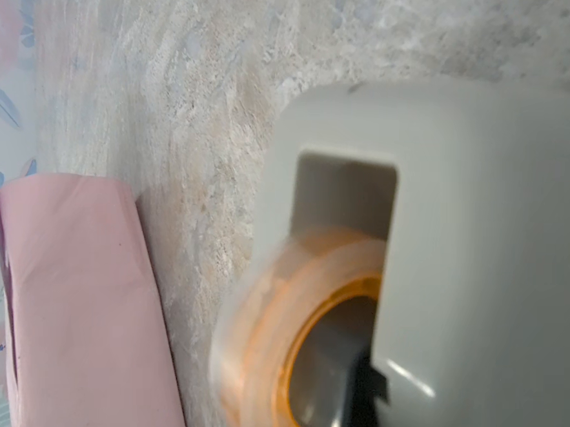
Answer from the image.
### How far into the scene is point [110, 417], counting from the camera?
8.6 in

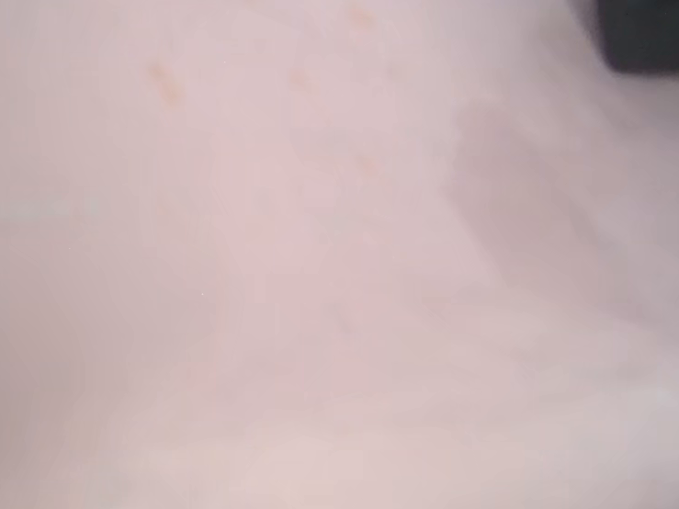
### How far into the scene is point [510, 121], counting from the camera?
3.3 in

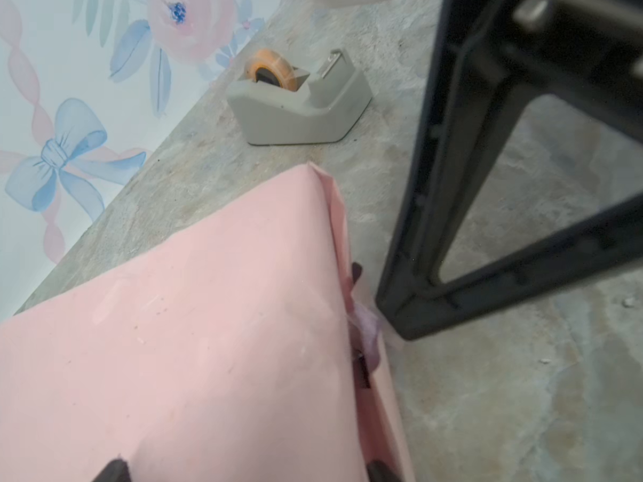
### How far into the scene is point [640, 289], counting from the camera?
5.9 in

